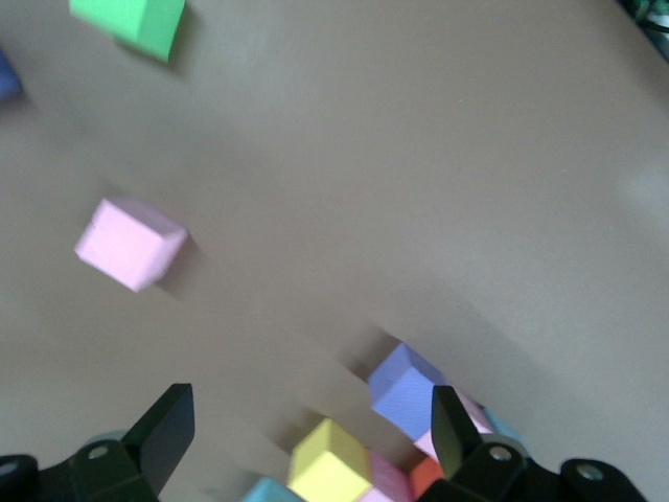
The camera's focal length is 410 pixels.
the spot at (x=383, y=292)/the green cube seen at (x=130, y=21) closer to camera - the green cube seen at (x=130, y=21)
depth at the pale pink cube seen at (x=130, y=243) - 0.37 m
camera range to the spot at (x=171, y=312) - 0.45 m
the spot at (x=292, y=315) depth from viewpoint - 0.45 m
which nearer the spot at (x=130, y=254) vs the spot at (x=601, y=305) - the spot at (x=130, y=254)
real distance the pale pink cube seen at (x=130, y=243) to the green cube seen at (x=130, y=21) - 0.19 m
